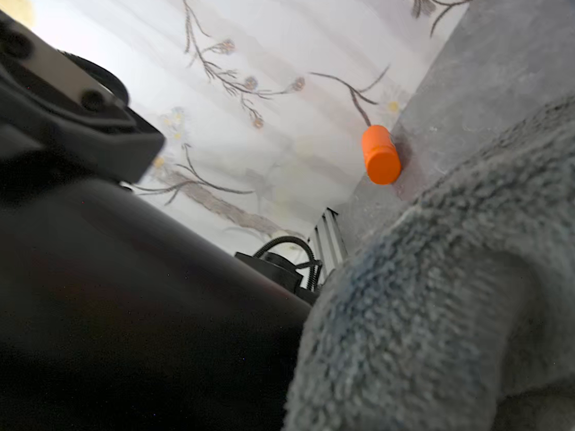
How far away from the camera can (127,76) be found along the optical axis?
2.179ft

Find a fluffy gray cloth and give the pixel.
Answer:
(539, 268)

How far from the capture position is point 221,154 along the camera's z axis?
71.0 cm

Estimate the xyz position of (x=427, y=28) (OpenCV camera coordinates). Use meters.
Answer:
(0.258, -0.322, 0.606)

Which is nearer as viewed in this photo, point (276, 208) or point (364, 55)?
point (364, 55)

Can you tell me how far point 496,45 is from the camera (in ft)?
1.302

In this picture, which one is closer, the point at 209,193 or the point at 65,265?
the point at 65,265

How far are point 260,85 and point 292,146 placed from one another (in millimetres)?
116

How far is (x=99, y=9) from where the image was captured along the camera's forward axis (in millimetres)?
632

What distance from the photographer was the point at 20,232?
0.084 metres

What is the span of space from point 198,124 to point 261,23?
0.199 meters

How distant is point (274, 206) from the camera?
74.4 cm

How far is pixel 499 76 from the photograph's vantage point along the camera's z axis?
1.186 ft

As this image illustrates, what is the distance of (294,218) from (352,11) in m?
0.381

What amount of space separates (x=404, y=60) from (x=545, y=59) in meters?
0.352

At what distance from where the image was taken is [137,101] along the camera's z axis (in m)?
0.677

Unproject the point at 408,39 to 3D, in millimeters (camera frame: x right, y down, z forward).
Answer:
(225, -303, 614)

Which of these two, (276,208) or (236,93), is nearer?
(236,93)
